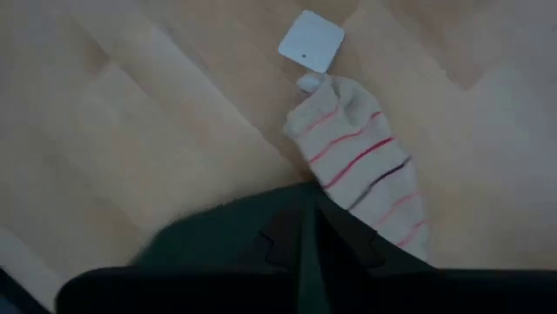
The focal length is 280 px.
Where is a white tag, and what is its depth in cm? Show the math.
Pixel: (311, 41)
Edge pixels: (289, 29), (335, 54)
Apparent size = √((335 - 289)² + (54 - 29)²) = 52 px
Physical size ≈ 3.6 cm
Depth = focal length × physical size / apparent size = 280 × 3.6 / 52 = 19.4 cm
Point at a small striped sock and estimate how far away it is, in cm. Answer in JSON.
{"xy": [365, 166], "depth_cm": 19.9}
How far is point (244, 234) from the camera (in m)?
0.20
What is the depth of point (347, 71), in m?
0.21
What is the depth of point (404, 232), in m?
0.20
